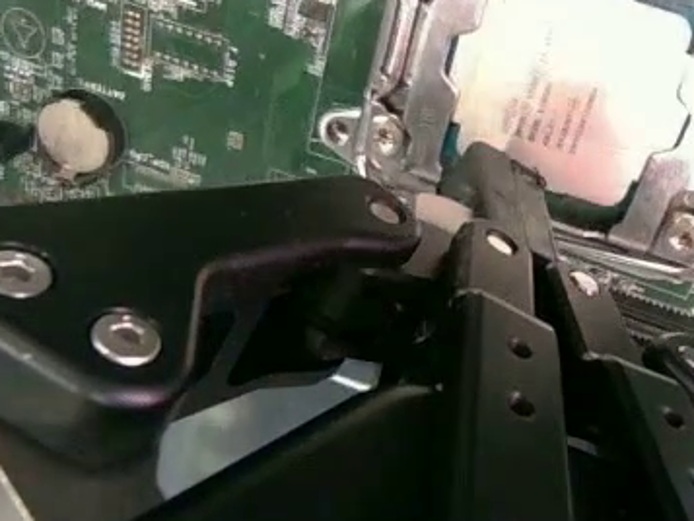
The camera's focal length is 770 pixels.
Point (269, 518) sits 7 cm from the camera.
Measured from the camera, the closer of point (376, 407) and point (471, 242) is point (376, 407).
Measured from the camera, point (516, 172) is 15 cm away.
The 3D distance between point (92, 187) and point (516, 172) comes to 12 cm.
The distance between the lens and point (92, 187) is 22 cm.
